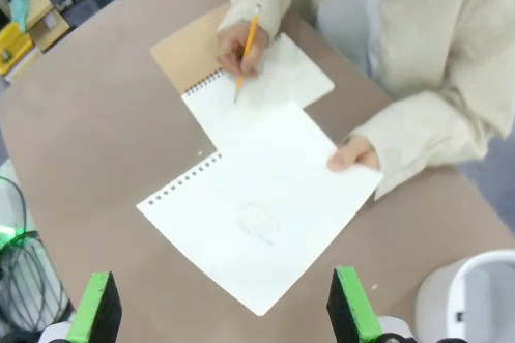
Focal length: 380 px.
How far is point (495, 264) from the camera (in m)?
0.378
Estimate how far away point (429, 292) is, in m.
0.411
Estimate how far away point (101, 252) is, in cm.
54.5
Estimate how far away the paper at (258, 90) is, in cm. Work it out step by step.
Real span ≈ 21.0 cm
Endpoints: (200, 125), (311, 60)
Apparent span = √((311 − 200)² + (125 − 60)²) = 129 px
Distance from the camera = focal length × real span / apparent span = 380 × 21.0 / 129 = 61.9 cm
